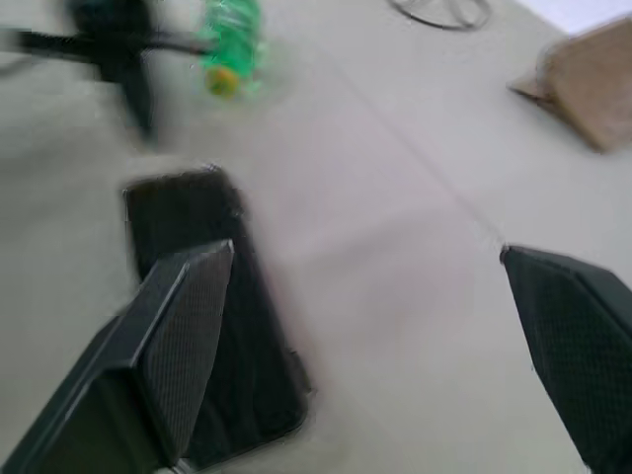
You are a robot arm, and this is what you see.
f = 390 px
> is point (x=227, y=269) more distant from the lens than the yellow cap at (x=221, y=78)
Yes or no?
no
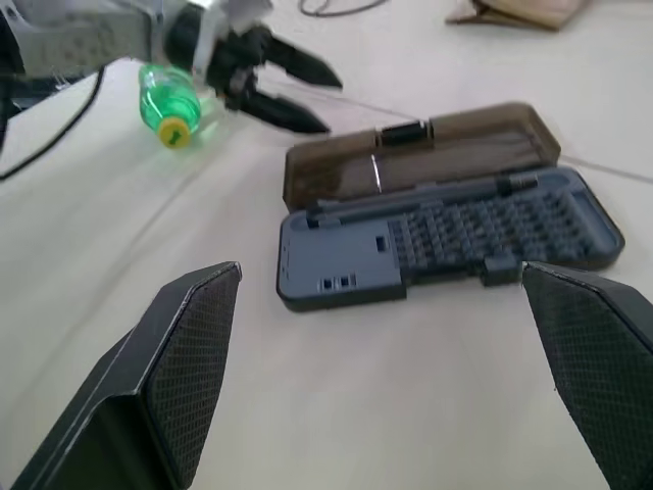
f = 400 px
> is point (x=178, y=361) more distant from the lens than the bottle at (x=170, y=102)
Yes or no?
no
